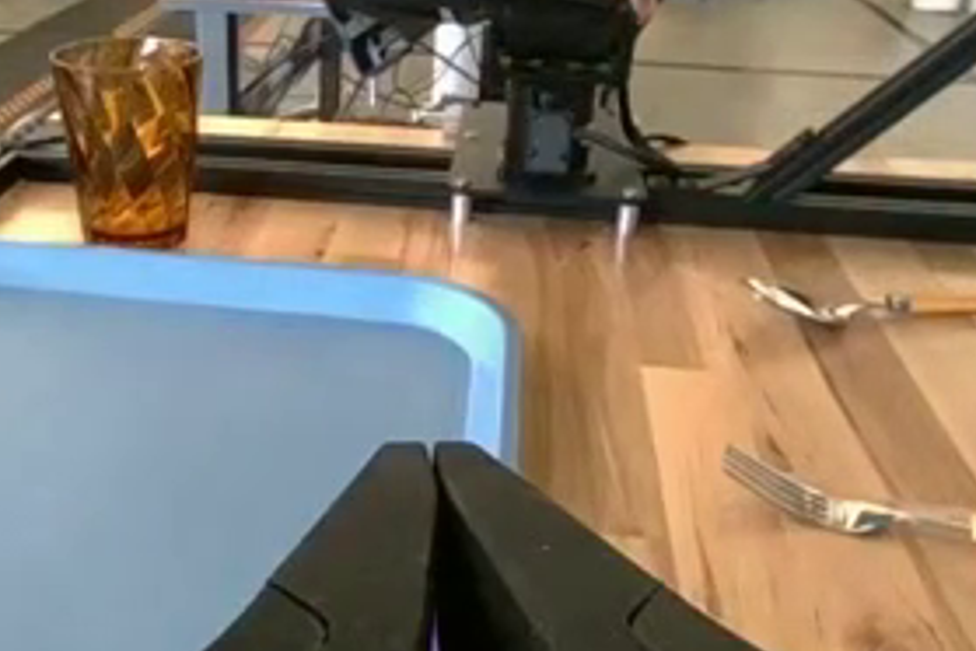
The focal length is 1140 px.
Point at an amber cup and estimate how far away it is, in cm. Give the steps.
Location: (124, 75)
Edges: (71, 143), (194, 143)
Size in the image = 194 − 71 = 123 px
Physical size ≈ 7.4 cm
Distance = focal length × physical size / size in the image = 1140 × 7.4 / 123 = 68.6 cm
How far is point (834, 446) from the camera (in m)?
0.497
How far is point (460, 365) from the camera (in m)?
0.557
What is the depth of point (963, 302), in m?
0.624
